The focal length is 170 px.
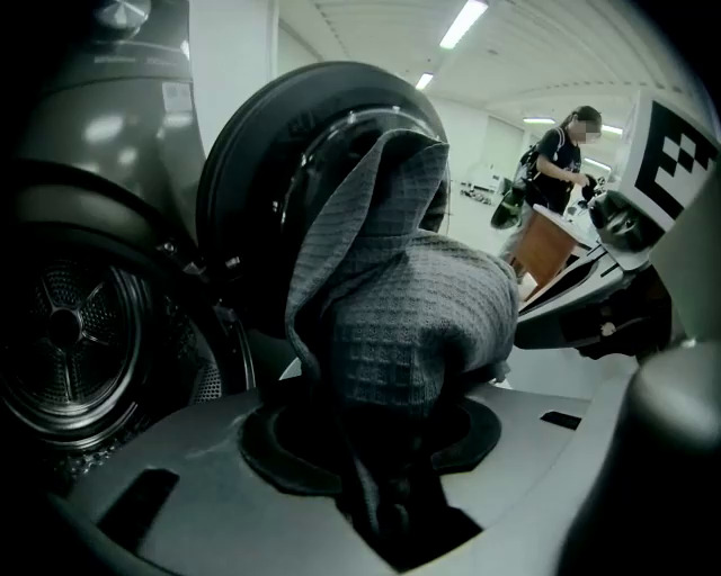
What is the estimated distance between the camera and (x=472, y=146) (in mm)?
3522

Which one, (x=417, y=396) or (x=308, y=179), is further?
(x=308, y=179)

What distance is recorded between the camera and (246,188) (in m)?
0.11

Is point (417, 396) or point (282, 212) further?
point (282, 212)

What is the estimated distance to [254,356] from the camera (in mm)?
266

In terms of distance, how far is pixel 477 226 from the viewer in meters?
2.24

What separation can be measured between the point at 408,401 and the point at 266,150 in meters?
0.19

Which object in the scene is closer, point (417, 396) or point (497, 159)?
point (417, 396)

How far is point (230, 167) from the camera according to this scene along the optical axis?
96mm

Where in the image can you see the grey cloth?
(393, 304)

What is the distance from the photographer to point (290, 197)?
0.417ft

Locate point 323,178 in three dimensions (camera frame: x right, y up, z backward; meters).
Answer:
(-0.038, 0.099, -0.136)

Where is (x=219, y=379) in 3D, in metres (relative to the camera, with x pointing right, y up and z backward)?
(-0.224, -0.141, -0.193)

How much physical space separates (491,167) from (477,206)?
240.4cm

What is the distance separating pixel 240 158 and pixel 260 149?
0.02 metres

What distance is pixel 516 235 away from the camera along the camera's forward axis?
3.146 ft

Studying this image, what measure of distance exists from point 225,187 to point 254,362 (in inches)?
11.18

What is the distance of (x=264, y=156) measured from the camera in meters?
0.10
